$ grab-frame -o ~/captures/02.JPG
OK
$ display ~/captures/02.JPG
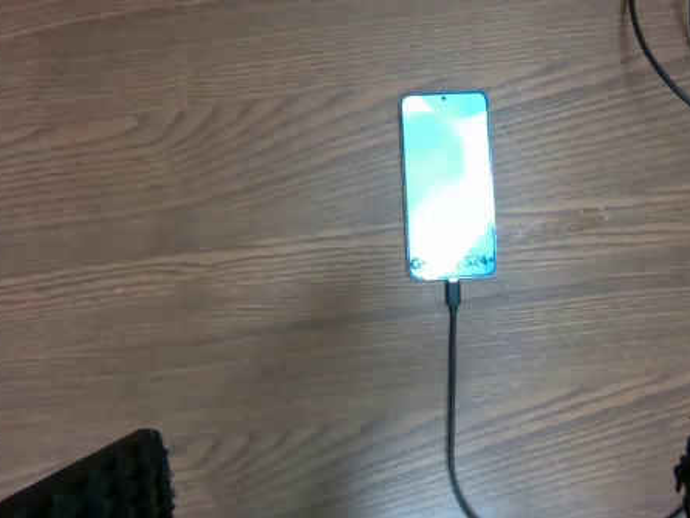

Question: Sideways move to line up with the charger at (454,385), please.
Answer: 0.037 m to the right, more or less.

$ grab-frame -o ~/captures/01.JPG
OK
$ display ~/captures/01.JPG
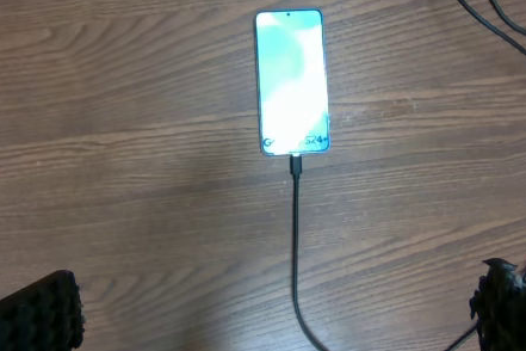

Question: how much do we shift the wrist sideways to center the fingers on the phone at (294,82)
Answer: I'd say 0.030 m to the right.

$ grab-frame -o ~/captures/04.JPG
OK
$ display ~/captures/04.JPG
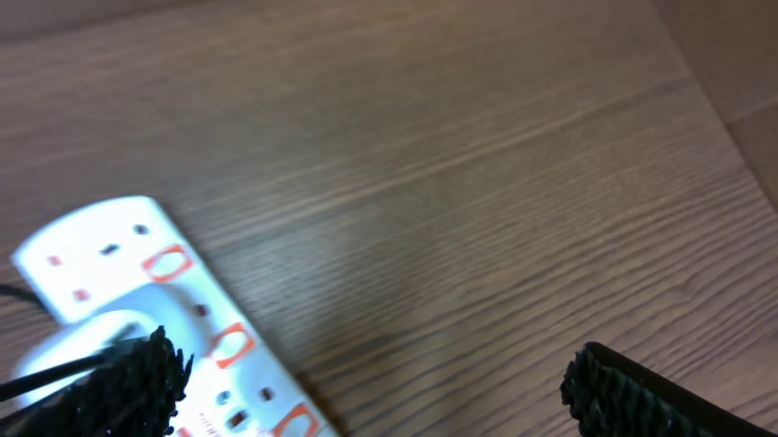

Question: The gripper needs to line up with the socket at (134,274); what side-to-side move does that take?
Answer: From here, 0.128 m to the left.

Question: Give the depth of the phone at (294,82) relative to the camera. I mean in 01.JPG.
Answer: The phone at (294,82) sits about 0.426 m away.

